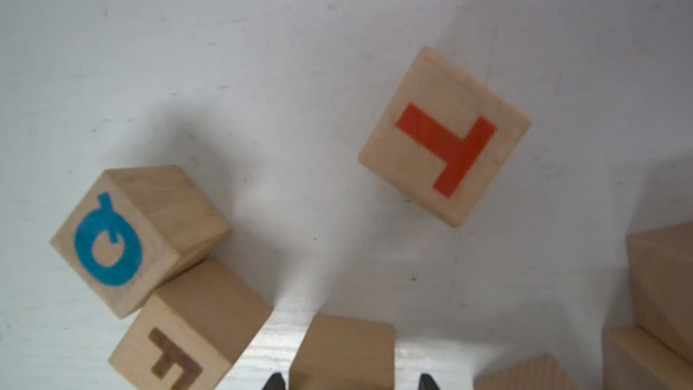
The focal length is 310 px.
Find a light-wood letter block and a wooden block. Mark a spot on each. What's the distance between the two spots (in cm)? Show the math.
Light-wood letter block: pixel (202, 317), depth ≈ 9.3 cm
Wooden block: pixel (443, 139), depth ≈ 7.3 cm
Gap across the image ≈ 8.0 cm
Depth gap = 9.3 - 7.3 = 2.0 cm
Straight-line distance = sqrt(gap across the image^2 + depth gap^2) = sqrt(8.0^2 + 2.0^2) = 8.2 cm
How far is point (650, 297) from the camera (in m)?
0.09
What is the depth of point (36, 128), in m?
0.12
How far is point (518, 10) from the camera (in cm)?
9.2
